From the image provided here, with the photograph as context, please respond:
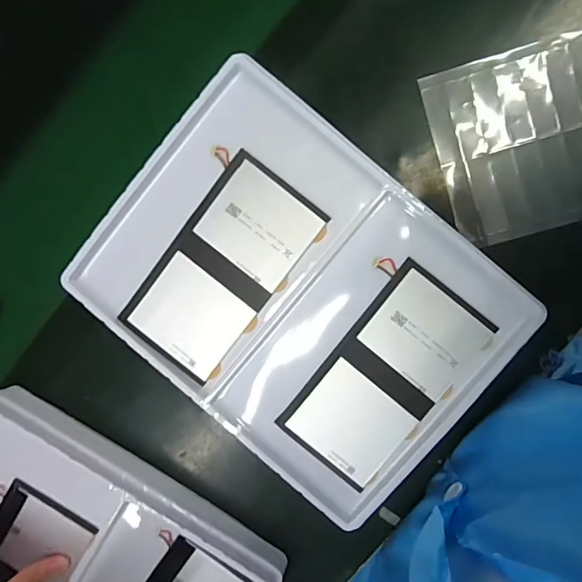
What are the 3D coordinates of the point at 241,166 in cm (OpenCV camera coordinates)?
(-3.7, -9.9, 35.3)

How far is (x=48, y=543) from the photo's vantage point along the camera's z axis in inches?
16.76

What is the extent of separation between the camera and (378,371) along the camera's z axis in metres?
0.34

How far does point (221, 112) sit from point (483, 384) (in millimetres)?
303

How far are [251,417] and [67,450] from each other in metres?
0.18

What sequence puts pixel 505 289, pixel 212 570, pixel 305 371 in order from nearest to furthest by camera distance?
pixel 505 289 < pixel 305 371 < pixel 212 570

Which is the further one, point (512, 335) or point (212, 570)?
point (212, 570)

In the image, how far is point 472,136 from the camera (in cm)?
36.7

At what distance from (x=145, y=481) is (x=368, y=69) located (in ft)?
1.43

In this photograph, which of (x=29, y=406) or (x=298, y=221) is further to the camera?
(x=29, y=406)

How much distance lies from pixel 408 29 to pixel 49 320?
1.444 feet

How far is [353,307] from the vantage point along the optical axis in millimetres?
345

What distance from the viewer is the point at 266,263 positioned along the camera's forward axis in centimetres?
35.2

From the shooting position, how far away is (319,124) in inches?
13.38

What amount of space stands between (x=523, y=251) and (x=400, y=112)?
0.17 meters

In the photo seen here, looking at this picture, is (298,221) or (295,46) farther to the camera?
(295,46)

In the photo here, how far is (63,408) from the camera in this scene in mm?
450

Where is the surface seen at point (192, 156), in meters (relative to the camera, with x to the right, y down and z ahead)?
(-0.076, -0.107, 0.359)

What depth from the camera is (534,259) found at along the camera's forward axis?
364 mm

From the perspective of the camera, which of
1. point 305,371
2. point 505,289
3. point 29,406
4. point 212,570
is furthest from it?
point 29,406

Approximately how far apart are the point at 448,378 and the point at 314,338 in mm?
114

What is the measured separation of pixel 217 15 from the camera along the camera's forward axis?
0.43 meters

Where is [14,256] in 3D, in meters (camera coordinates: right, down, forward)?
(-0.267, -0.032, 0.457)
